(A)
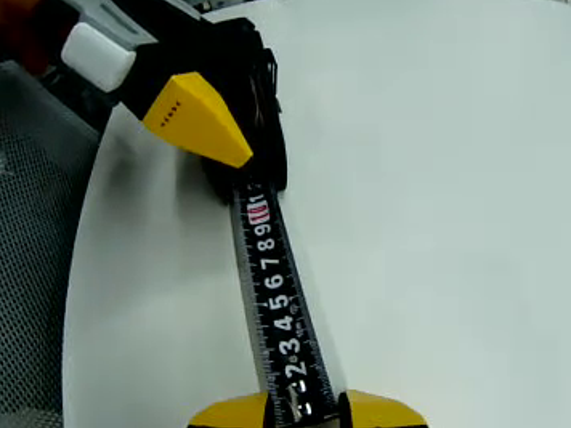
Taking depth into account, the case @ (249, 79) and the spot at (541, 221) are 17.4 cm apart.
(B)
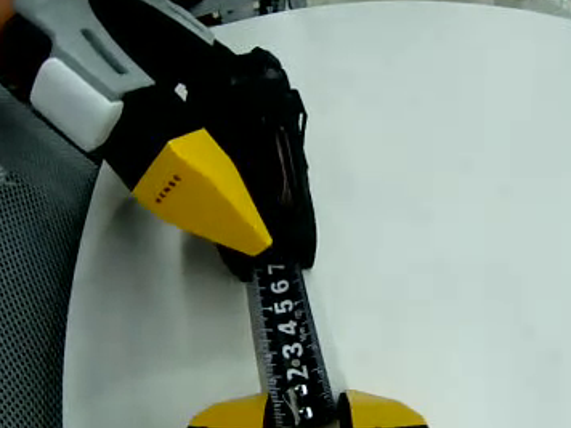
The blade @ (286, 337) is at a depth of 12.5 cm.
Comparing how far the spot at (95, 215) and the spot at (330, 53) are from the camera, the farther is the spot at (330, 53).
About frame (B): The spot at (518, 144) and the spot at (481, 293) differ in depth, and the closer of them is the spot at (481, 293).
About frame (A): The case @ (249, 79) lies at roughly 15.1 cm from the camera.
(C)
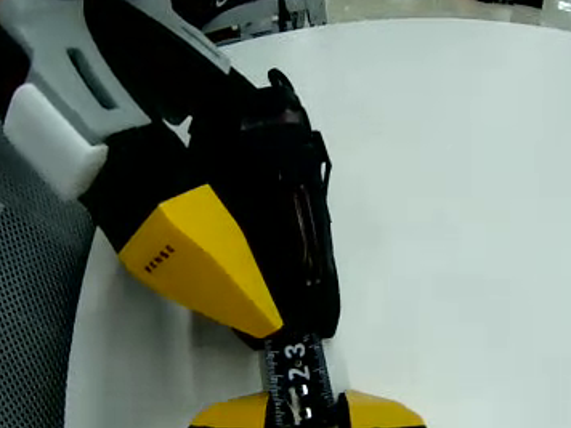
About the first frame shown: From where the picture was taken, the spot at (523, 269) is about 13.8 cm away.
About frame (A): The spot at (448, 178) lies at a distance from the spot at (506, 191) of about 3.7 cm.
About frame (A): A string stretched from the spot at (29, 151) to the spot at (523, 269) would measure 33.3 cm.
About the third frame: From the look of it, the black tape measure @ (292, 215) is 10.3 cm from the camera.
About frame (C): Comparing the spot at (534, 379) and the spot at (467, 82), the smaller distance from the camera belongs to the spot at (534, 379).
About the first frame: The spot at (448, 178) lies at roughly 18.0 cm from the camera.
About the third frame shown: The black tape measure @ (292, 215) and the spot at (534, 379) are 12.3 cm apart.
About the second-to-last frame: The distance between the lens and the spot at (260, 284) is 14.3 cm.
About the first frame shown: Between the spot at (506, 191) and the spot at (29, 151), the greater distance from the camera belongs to the spot at (29, 151).
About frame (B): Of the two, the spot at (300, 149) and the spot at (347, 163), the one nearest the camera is the spot at (300, 149).
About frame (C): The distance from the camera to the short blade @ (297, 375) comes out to 11.2 cm.
